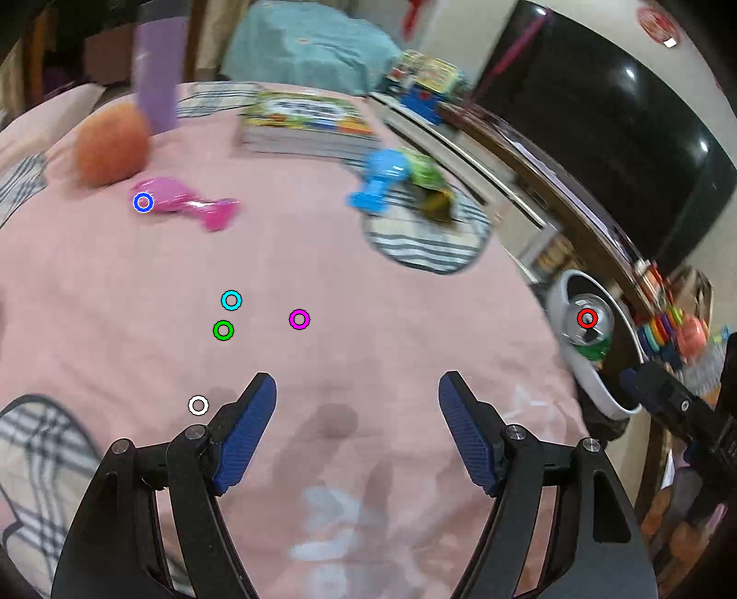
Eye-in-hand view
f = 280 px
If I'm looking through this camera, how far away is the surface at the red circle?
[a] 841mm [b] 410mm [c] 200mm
c
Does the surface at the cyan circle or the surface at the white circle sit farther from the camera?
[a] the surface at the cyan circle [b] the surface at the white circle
a
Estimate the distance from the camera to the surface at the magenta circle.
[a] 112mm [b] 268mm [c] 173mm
c
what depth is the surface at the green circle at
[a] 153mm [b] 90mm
a
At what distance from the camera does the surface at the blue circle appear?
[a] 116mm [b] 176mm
b
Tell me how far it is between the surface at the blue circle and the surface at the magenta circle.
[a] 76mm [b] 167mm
b
